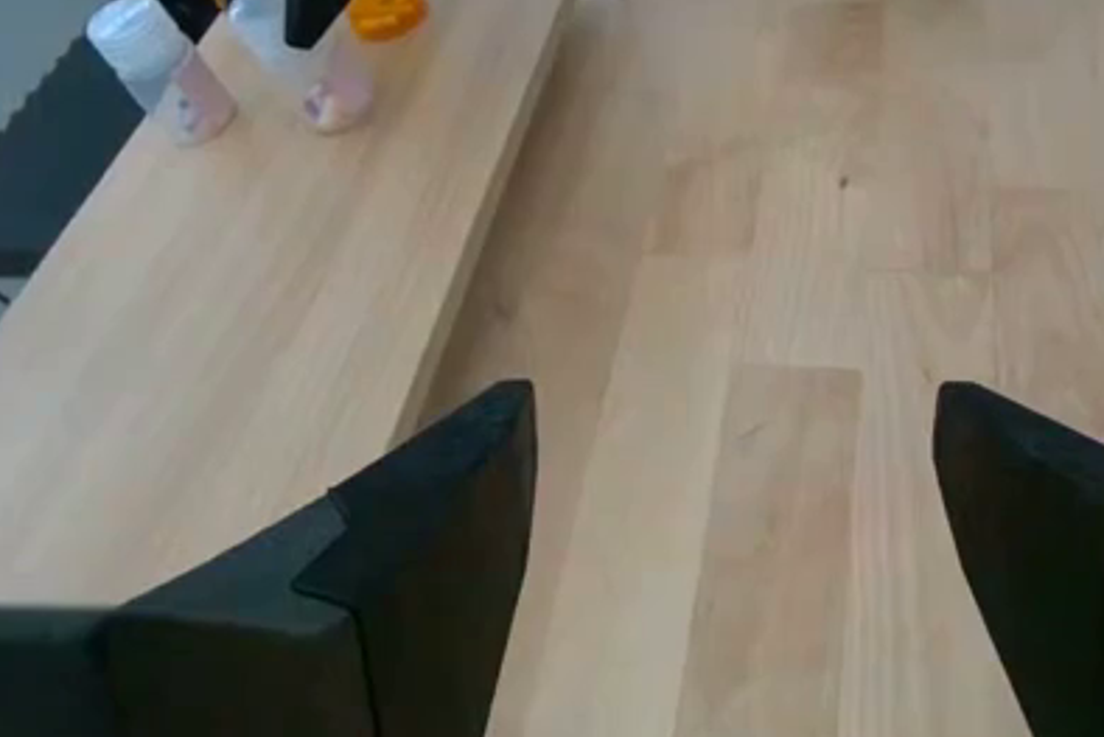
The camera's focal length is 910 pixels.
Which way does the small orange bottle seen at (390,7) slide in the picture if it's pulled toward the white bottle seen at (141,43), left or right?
Left
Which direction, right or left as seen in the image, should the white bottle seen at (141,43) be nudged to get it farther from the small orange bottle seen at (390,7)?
Left
